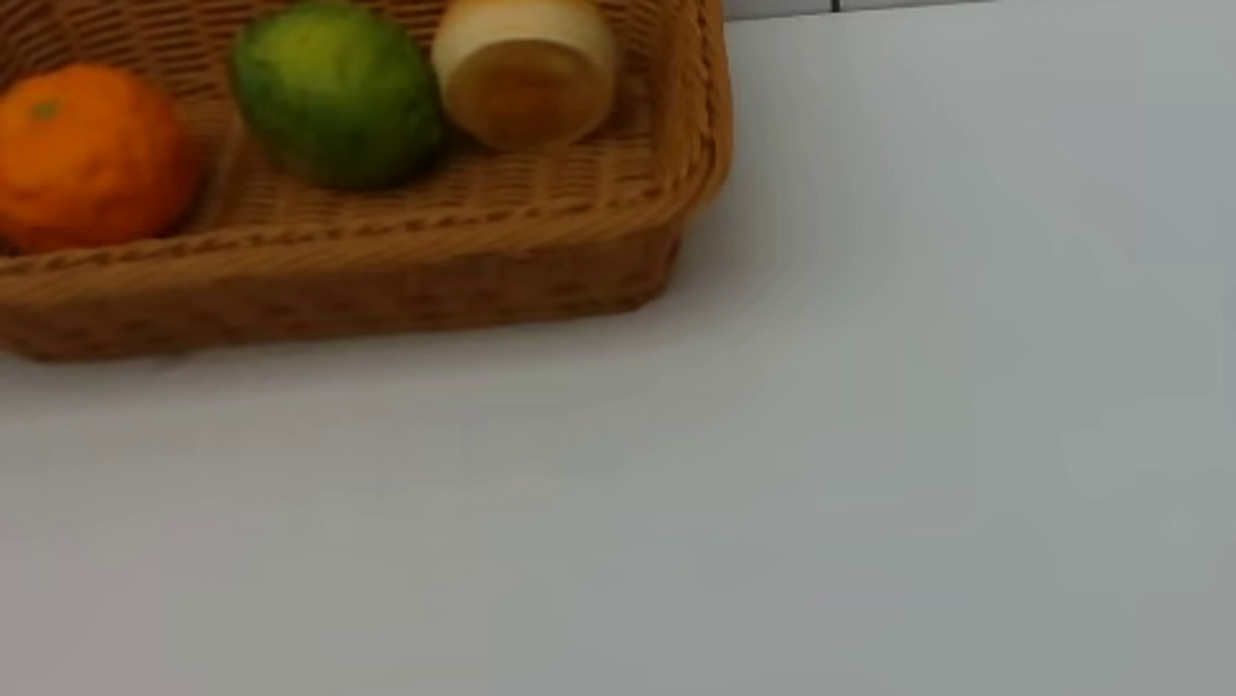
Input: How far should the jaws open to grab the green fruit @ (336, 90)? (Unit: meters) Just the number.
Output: 0.067
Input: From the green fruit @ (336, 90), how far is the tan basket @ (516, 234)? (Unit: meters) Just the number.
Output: 0.118
